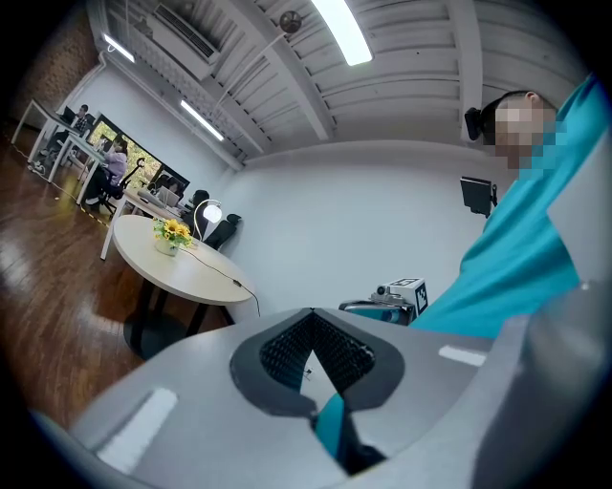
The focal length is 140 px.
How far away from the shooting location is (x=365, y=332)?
0.204ft

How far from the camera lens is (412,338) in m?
0.053

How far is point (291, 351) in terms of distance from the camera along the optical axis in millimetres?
71
